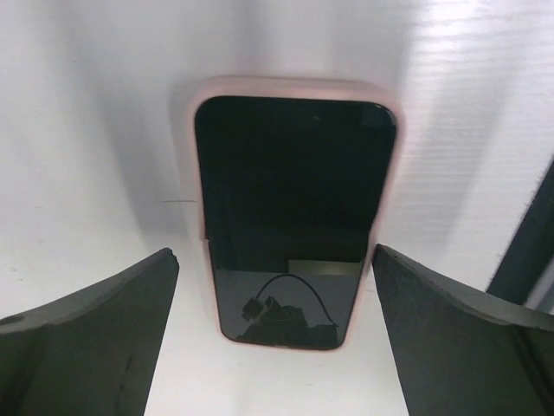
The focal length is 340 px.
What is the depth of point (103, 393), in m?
0.086
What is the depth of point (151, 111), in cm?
12.1
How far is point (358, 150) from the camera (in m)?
0.116
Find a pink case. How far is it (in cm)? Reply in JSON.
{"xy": [222, 86], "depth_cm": 10.9}
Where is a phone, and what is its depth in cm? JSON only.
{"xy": [295, 156], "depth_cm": 11.9}
